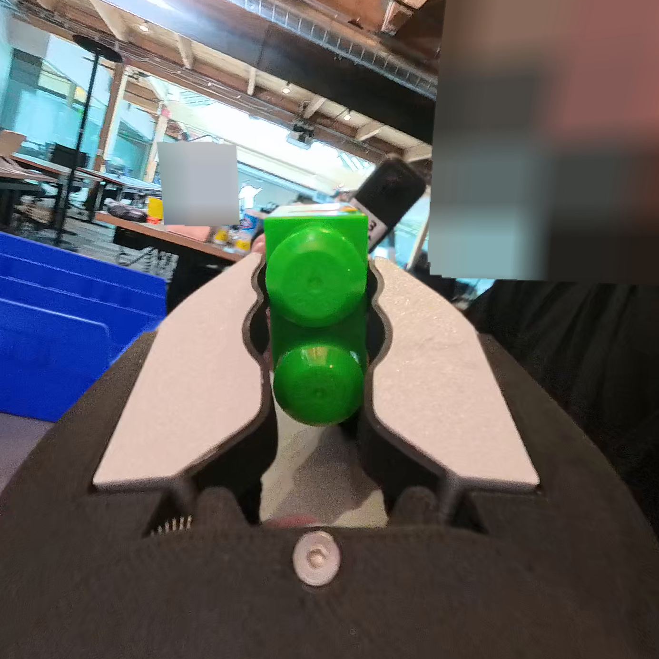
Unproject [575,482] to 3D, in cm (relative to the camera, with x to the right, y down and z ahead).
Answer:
(3.9, 2.4, 6.5)

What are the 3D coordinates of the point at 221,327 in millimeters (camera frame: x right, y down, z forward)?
(-26, -1, 93)

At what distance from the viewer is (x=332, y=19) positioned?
3.174 metres

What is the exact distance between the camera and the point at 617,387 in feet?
0.926

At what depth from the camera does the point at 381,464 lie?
0.246 ft

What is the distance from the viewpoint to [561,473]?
2.62 inches

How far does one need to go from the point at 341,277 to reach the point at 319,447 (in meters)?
0.369

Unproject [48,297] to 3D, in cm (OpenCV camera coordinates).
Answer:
(-35.1, -4.3, 46.7)

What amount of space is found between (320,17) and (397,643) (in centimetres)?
420.0

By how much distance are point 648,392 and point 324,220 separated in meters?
0.270

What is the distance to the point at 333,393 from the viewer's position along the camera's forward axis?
11.4cm

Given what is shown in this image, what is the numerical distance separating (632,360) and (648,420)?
44 mm

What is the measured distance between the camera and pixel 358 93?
3952mm

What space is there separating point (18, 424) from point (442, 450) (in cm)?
37.4

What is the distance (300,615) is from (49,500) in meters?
0.042

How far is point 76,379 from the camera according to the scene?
12.52 inches

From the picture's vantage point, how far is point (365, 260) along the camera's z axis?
0.117 metres

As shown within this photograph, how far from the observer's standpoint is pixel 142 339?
0.089 m
